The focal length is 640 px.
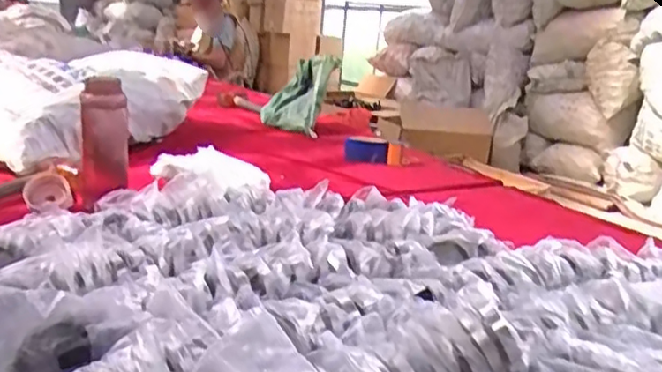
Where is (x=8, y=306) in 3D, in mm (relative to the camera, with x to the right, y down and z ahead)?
(-292, 109, 576)

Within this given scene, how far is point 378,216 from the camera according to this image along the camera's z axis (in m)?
0.944

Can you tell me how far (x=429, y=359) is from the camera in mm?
575

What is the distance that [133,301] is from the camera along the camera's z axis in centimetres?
62.7

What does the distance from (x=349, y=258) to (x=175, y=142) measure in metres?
1.068

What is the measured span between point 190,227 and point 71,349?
0.262 metres

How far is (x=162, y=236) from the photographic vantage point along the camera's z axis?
806mm

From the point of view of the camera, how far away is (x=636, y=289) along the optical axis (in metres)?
0.735

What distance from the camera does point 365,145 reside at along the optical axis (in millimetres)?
1577

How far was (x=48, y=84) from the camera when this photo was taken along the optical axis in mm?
1400

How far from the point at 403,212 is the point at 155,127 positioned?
0.873m

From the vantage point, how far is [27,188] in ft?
3.629

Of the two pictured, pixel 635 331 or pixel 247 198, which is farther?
pixel 247 198

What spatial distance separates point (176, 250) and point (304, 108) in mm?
1184

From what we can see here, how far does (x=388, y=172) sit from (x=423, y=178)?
0.332 ft

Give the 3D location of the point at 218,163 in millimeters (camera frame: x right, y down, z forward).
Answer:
(-218, -44, 1232)

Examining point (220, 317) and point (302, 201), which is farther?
point (302, 201)

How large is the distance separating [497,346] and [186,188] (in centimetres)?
57.8

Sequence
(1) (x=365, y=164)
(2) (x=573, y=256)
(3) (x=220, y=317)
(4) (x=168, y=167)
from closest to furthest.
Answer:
(3) (x=220, y=317)
(2) (x=573, y=256)
(4) (x=168, y=167)
(1) (x=365, y=164)

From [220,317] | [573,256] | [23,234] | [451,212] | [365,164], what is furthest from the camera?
[365,164]

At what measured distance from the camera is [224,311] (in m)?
0.635

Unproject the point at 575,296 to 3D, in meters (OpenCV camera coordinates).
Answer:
(0.266, 0.120, 0.690)

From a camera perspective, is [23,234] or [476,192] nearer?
[23,234]
